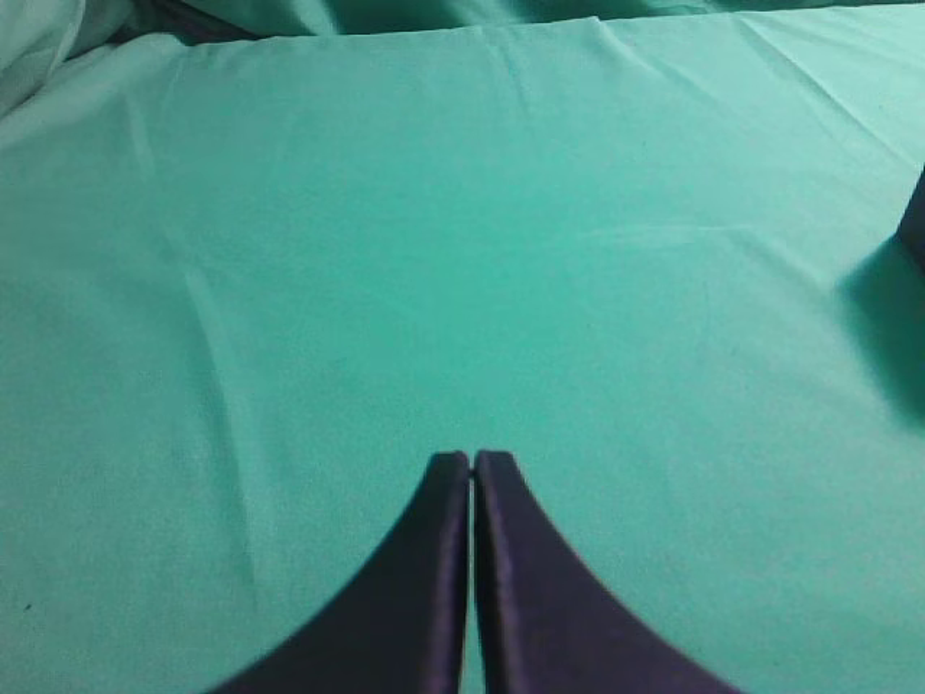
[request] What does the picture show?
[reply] A gripper's dark fingers reach in from the bottom over a mostly empty green cloth, with a dark object partly in view at the right edge.
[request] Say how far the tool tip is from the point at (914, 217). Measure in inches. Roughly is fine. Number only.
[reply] 14
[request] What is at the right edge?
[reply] It is a dark object that is mostly cut off, so I can't tell exactly what it is.
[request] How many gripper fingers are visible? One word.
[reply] Two
